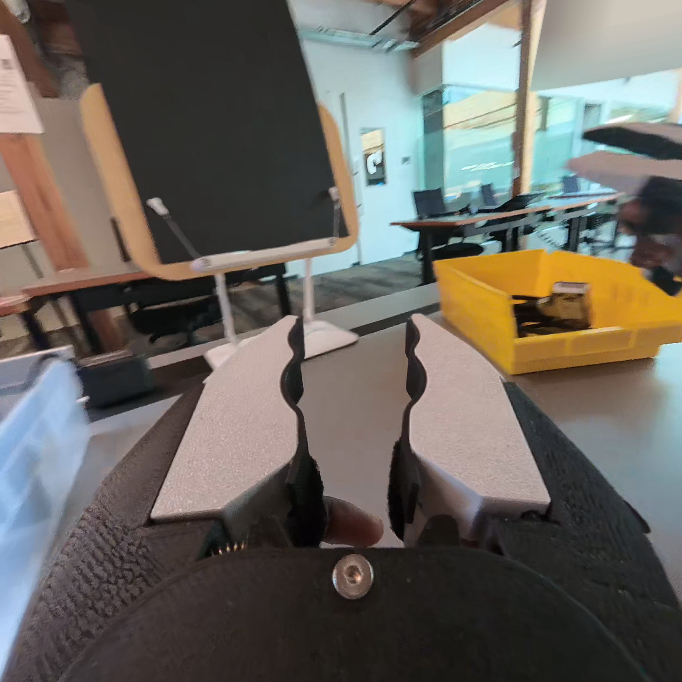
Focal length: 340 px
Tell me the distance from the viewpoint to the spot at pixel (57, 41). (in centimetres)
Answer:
Maybe 450.2 cm.
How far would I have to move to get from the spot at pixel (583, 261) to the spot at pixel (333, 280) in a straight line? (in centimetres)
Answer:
I get 425.2 cm.
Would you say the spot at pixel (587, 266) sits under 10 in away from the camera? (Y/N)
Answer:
N
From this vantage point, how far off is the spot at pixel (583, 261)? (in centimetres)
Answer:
Roughly 51.5 cm.
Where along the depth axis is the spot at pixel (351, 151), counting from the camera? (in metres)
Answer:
That's 5.000 m.
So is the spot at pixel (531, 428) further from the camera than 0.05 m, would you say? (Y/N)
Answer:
Y
